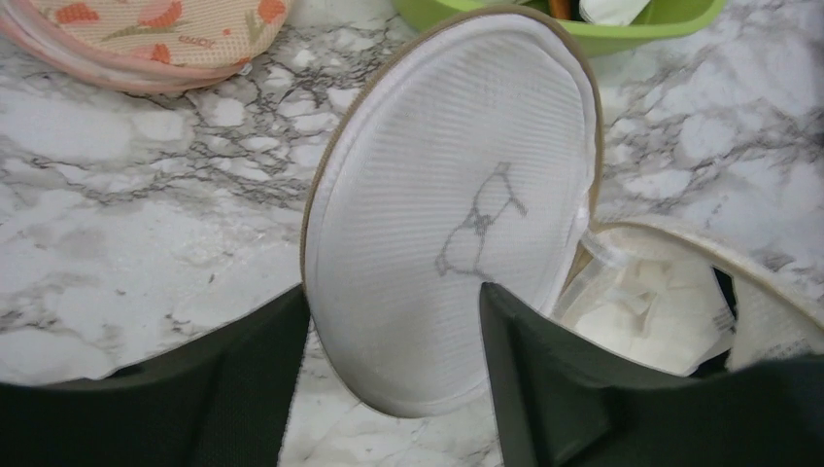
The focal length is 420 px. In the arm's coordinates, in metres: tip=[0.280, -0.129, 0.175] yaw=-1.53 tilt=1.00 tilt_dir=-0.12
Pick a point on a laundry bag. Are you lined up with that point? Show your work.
Laundry bag: pixel (141, 46)
Going straight down, the gripper lands at: (393, 291)
Gap right in the image ≈ -0.131 m
Gap up in the image ≈ 0.144 m
Image right, in the arm's axes = (cos(yaw), sin(yaw)) = (cos(-1.53), sin(-1.53)) = (0.041, -0.999)
Image up, in the arm's axes = (-sin(yaw), cos(yaw)) = (0.999, 0.041)
Move = gap right × image right + gap up × image up = -0.131 × (0.041, -0.999) + 0.144 × (0.999, 0.041) = (0.138, 0.137) m
New position = tip + move = (0.280, -0.129) + (0.138, 0.137) = (0.418, 0.008) m
Distance to move = √(0.138² + 0.137²) = 0.194 m
Lined up (within 0.02 m)? 0.194 ≥ 0.02, so no
